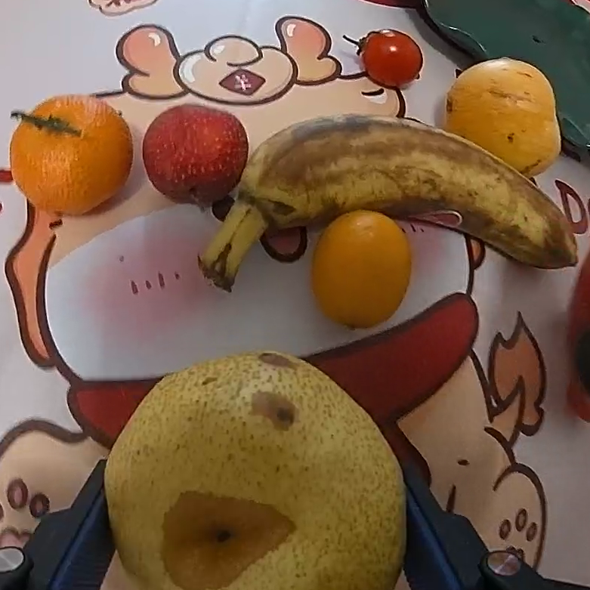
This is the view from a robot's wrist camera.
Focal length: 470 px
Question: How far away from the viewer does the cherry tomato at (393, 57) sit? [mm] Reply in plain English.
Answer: Measured from the camera, the cherry tomato at (393, 57) is 168 millimetres away.

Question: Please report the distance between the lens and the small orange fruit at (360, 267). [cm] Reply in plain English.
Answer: The z-distance from the camera to the small orange fruit at (360, 267) is 13.2 centimetres.

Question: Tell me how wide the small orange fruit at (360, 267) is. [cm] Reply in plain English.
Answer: The small orange fruit at (360, 267) measures 3.1 centimetres across.

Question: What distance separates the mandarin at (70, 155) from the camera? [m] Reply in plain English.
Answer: From the viewpoint of this photo, the mandarin at (70, 155) is 0.118 metres away.

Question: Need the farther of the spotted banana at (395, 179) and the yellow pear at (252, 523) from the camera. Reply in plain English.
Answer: Measured from the camera, the farther of the spotted banana at (395, 179) and the yellow pear at (252, 523) is the spotted banana.

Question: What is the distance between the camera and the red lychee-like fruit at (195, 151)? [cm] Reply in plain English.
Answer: The red lychee-like fruit at (195, 151) sits 12.5 centimetres from the camera.

